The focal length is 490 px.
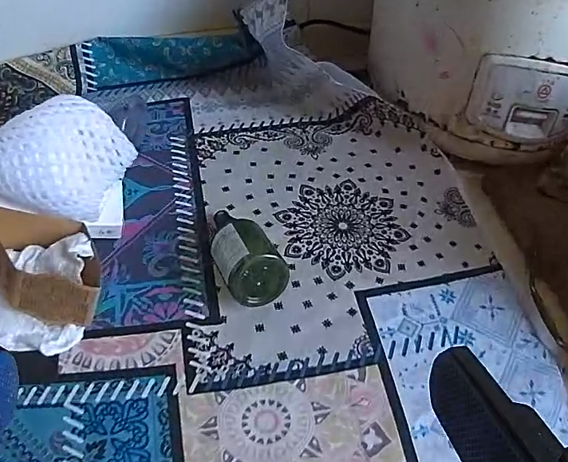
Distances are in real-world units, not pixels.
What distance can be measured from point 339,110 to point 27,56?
0.36 meters

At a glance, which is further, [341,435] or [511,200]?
[511,200]

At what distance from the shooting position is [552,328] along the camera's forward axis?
32.6 cm

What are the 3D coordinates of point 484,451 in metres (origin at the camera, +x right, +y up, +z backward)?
(0.044, -0.047, -0.092)

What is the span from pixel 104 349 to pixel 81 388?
0.107 feet

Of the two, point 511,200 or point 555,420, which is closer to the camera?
point 555,420

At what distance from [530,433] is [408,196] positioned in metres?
0.35

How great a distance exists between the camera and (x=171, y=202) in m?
0.41

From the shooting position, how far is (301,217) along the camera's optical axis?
0.40 m

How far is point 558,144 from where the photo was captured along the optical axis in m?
0.41

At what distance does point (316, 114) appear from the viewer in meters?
0.50

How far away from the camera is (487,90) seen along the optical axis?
0.37 meters

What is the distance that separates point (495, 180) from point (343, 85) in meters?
0.17

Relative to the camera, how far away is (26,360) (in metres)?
0.30

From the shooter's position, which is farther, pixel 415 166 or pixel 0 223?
pixel 415 166

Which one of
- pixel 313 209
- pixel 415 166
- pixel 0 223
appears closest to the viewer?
pixel 0 223

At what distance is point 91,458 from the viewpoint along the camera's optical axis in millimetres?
257

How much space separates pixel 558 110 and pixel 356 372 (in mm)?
282

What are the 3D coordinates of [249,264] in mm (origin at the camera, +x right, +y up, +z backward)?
(-21, -21, -303)

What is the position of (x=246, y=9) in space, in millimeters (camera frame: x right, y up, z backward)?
(-33, 221, -457)

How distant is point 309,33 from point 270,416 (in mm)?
437

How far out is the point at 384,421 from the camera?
28.6cm

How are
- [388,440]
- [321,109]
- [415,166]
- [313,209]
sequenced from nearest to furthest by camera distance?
1. [388,440]
2. [313,209]
3. [415,166]
4. [321,109]
